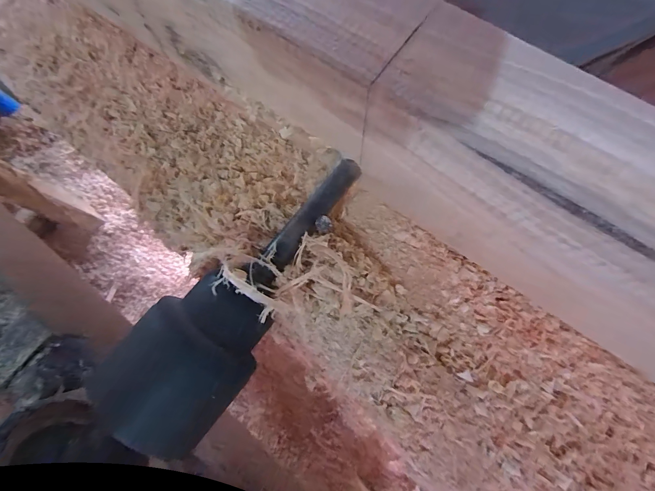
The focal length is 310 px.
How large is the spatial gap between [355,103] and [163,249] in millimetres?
784

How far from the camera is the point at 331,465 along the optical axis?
532mm

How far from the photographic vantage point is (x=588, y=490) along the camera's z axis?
0.541ft

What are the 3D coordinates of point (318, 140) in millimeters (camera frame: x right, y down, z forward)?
(-6, -65, 192)

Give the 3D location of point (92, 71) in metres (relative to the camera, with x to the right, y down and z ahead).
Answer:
(-0.202, -0.150, 0.268)

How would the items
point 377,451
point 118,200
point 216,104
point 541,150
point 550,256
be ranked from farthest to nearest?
point 118,200 > point 377,451 > point 216,104 > point 550,256 > point 541,150

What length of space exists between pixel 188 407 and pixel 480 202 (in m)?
0.169

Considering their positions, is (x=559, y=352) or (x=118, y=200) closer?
(x=559, y=352)

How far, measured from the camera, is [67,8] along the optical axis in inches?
11.37

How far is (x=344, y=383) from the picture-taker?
6.96 inches

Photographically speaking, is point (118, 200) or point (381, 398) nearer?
point (381, 398)

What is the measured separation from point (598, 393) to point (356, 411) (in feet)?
1.526

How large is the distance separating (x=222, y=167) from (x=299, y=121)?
0.072m

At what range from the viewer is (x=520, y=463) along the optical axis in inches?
6.54

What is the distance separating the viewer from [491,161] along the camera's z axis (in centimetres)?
11.5

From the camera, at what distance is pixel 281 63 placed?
150mm

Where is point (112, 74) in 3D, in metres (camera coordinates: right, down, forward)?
(-0.184, -0.146, 0.266)

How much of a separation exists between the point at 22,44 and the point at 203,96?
0.622 ft

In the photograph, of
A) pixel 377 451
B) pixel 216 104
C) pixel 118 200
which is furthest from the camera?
pixel 118 200

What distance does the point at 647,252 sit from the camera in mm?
104

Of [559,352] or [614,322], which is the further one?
[559,352]

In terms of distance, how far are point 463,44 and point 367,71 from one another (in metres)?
0.040

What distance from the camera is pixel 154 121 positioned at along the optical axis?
244 millimetres
